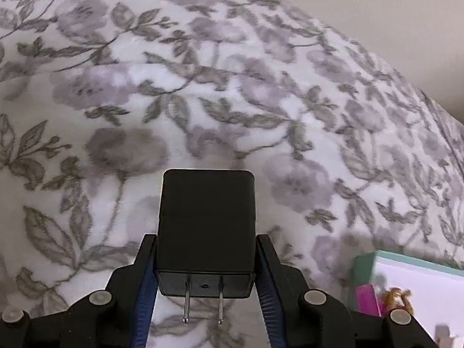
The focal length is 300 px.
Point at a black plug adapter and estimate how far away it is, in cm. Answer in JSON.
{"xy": [206, 233], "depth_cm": 10.7}
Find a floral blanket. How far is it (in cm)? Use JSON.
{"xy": [9, 107], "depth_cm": 22.0}
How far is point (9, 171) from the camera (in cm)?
20.2
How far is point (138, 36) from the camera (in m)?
0.289
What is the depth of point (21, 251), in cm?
18.3
